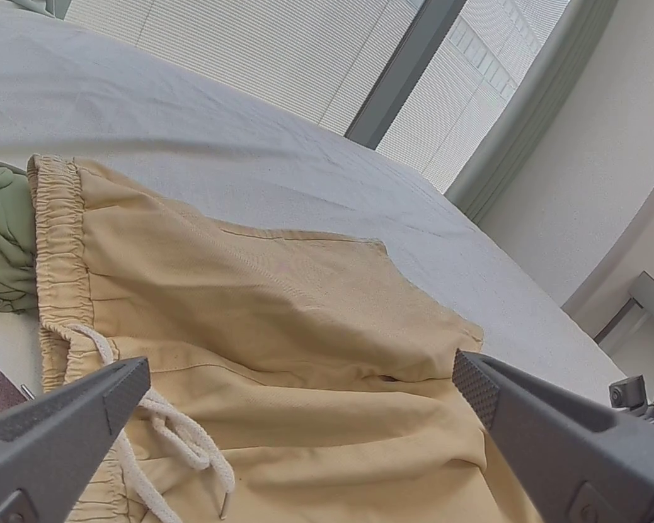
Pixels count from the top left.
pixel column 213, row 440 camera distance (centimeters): 17
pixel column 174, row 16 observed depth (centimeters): 81
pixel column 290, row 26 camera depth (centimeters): 102
